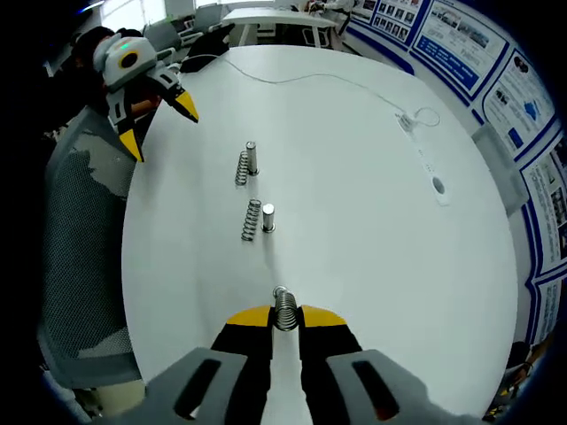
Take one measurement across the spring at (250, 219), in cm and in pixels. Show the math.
True size ≈ 5.5 cm
Endpoints: (246, 240), (256, 199)
Apparent size = √((256 − 246)² + (240 − 199)²) = 42 px
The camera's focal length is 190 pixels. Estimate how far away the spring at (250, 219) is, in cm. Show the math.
Depth = focal length × true size / apparent size = 190 × 5.5 / 42 = 24.9 cm
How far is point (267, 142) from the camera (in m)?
0.284
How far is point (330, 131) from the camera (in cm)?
31.0
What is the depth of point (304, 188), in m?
0.260
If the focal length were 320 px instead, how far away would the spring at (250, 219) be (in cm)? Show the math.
Depth = focal length × true size / apparent size = 320 × 5.5 / 42 = 41.9 cm
